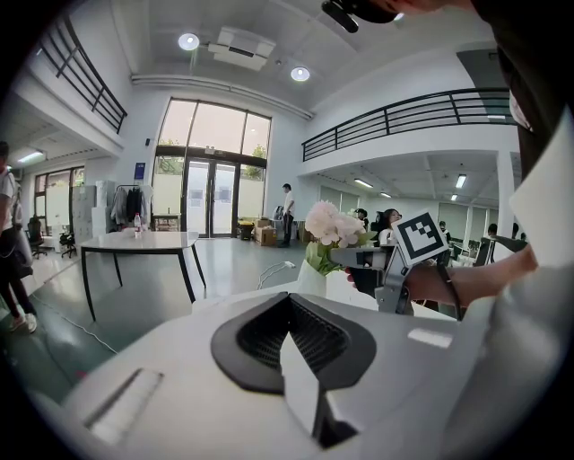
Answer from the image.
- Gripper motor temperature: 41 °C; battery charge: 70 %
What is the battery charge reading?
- 70 %
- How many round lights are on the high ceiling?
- Two
- How far does the flowers seen at (x=334, y=225) lie from the point of view of this shot?
- 0.2 m.
- How far does the flowers seen at (x=334, y=225) sit from the surface at (x=231, y=151)?
- 4.9 m.
- Check whether the distance from the camera to the surface at (x=257, y=232) is below 2 m. Write 1 for yes and 0 for no.
- 0
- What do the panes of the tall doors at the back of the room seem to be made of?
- Glass
- distance from camera to the surface at (x=280, y=151)?
- 4.6 m.
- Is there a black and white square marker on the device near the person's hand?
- Yes, a black and white square marker is attached to it.
